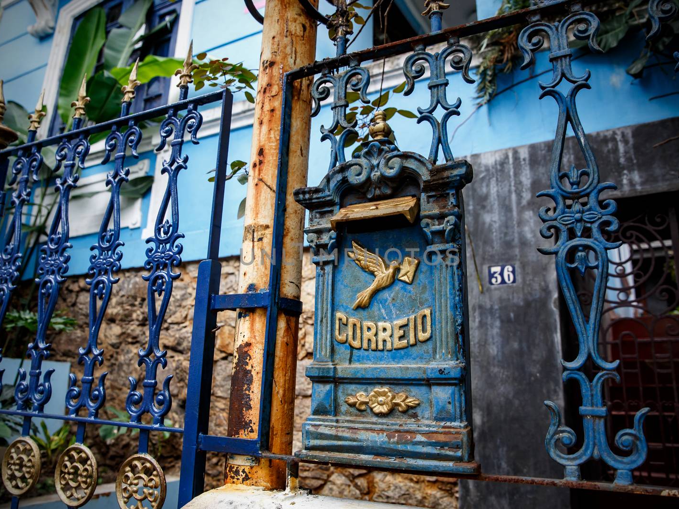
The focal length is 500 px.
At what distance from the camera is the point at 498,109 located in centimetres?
361

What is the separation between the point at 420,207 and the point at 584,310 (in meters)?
2.36

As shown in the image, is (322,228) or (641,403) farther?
(641,403)

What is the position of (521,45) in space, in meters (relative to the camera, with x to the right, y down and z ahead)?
(0.60, -0.69, 1.64)

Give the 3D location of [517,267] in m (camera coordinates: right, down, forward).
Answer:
(1.16, 0.09, 3.27)

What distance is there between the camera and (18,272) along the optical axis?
2638 mm

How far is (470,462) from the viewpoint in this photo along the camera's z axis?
144cm

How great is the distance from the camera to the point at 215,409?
4.03m

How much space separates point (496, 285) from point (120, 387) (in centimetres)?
338

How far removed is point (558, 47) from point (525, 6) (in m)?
2.25

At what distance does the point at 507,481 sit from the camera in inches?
53.6

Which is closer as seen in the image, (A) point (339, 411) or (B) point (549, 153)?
(A) point (339, 411)

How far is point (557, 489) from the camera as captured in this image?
2.90 m

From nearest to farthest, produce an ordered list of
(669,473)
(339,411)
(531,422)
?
(339,411) → (531,422) → (669,473)

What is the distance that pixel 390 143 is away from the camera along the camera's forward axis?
1.81m

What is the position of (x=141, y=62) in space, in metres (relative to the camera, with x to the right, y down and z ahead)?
(-1.91, -1.85, 4.88)

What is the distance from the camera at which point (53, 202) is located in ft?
16.8

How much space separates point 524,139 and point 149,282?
267 cm

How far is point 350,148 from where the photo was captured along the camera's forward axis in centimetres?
383

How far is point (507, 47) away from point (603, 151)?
101cm

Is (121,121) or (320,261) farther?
(121,121)

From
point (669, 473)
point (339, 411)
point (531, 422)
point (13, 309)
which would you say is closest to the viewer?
point (339, 411)

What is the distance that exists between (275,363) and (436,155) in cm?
94
